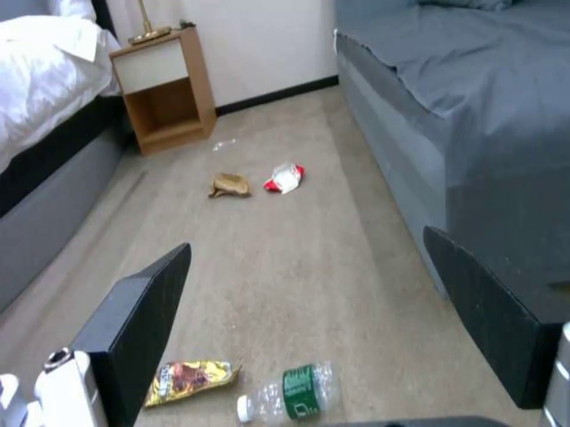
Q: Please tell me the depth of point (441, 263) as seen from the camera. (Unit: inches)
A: Looks like 4.6 in.
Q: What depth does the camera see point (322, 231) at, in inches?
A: About 34.1 in.
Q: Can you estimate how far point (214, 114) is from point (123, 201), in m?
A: About 0.774 m.
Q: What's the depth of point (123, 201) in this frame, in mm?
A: Point (123, 201) sits about 1300 mm away.
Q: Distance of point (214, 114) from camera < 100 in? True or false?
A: true
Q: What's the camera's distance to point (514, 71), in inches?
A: That's 20.5 in.
